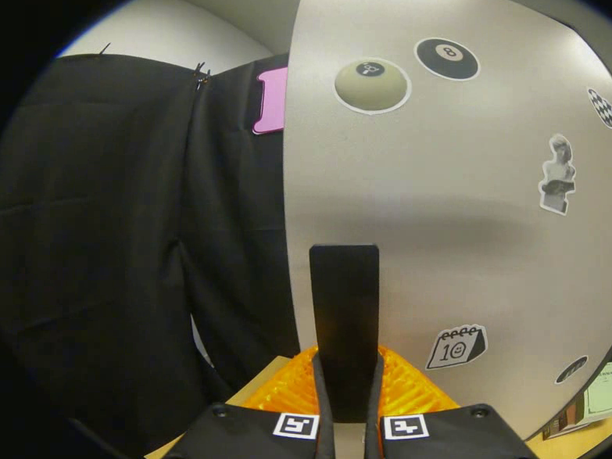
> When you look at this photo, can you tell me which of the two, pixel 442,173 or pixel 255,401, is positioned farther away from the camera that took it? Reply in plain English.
Pixel 442,173 lies farther out.
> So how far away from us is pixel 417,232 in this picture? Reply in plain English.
Pixel 417,232 sits about 4.9 inches away.
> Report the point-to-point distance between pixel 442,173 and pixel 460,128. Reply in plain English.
That's roughly 1.4 inches.
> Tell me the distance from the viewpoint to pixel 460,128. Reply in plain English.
It's 4.3 inches away.
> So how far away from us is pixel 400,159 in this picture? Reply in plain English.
I'd estimate 4.9 inches.
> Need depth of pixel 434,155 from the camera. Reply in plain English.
Its depth is about 4.6 inches.
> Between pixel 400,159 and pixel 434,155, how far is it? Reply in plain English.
Straight line: 0.8 inches.
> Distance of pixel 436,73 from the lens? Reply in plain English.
Pixel 436,73 sits about 4.3 inches away.
